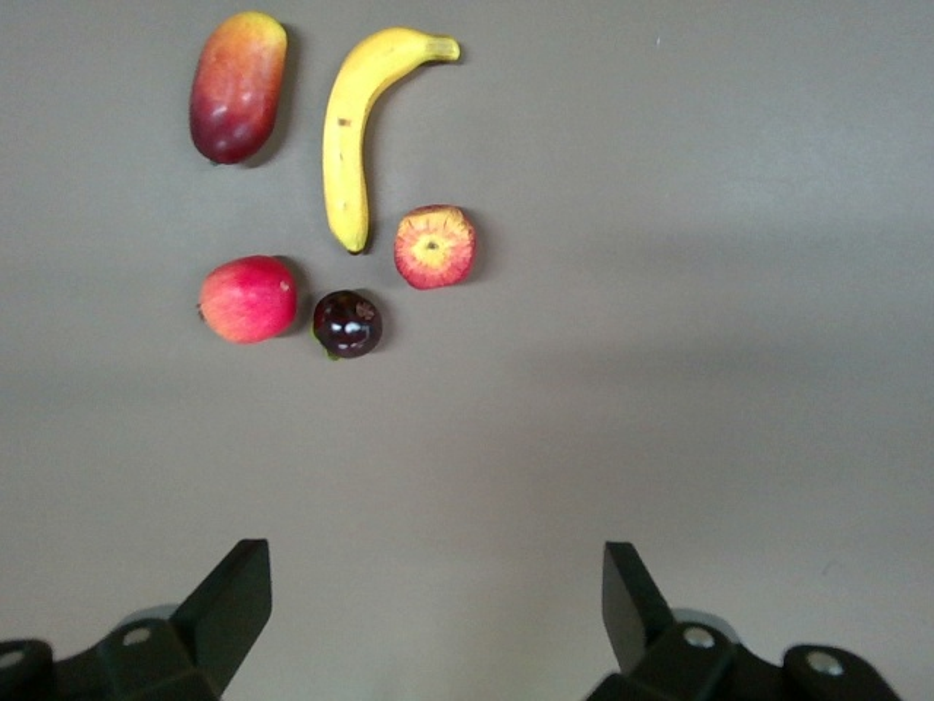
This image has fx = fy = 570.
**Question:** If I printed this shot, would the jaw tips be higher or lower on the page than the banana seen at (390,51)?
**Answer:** The jaw tips are lower in the shot.

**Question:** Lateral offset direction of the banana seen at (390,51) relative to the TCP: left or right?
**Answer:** My answer: left.

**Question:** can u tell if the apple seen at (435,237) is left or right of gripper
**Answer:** From what I can see, left.

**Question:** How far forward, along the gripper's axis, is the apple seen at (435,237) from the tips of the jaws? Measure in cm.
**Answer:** Roughly 29.4 cm.

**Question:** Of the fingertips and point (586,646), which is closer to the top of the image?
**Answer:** The fingertips are closer to the top edge than point (586,646).

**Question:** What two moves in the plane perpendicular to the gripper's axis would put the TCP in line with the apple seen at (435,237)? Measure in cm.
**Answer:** Move the gripper 1.9 cm left and 13.1 cm up.

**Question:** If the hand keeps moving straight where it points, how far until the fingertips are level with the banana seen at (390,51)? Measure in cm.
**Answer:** Still 30.3 cm.

